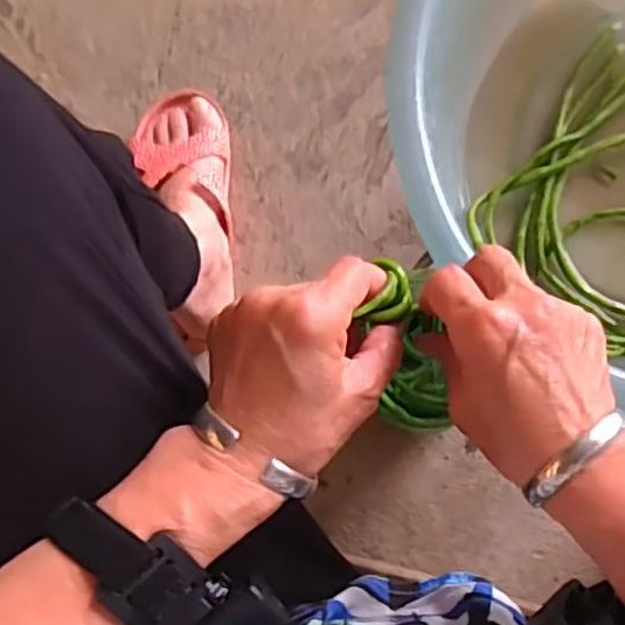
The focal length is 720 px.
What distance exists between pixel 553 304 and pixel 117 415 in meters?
0.200

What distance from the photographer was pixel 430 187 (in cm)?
38.8

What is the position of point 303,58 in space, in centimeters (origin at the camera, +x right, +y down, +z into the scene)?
(0.1, -23.7, 77.9)

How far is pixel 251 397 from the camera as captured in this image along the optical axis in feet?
1.025

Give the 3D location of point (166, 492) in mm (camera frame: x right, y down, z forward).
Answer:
(-58, 77, 304)

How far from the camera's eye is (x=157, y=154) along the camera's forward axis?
740mm

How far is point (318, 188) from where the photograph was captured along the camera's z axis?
0.756 m

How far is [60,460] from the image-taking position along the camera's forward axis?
32.9 centimetres

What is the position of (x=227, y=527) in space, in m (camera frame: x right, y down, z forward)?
(-0.034, 0.092, 0.300)

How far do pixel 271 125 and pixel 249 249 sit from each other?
0.124 metres

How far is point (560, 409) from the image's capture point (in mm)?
288

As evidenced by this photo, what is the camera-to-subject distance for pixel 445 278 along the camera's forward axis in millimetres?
327

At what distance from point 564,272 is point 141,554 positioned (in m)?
0.319

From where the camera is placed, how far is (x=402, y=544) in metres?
0.674

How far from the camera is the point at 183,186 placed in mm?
699

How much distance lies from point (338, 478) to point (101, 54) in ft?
1.540

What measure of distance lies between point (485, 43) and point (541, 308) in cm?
25.2
